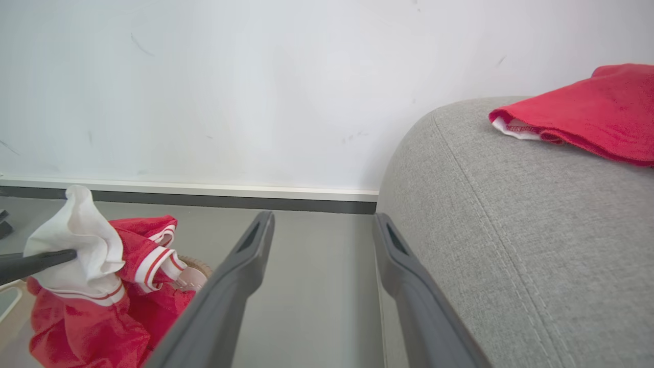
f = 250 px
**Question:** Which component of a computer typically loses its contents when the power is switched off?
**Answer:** The main memory (RAM).

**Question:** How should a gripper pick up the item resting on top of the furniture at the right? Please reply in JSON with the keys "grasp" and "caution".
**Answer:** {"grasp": "pinch a folded edge of the cloth gently and lift it upwards", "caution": "avoid catching the upholstery beneath it"}

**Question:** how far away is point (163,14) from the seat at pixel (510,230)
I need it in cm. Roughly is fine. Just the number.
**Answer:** 52

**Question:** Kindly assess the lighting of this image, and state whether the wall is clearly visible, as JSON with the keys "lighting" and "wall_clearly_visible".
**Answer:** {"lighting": "bright and fairly even", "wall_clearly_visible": true}

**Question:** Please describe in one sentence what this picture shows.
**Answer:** Two gripper fingers point into a scene with a grey upholstered piece of furniture on the right that has red fabric lying on it, a bundle of red and white fabric at the lower left, and a pale, scuffed wall behind.

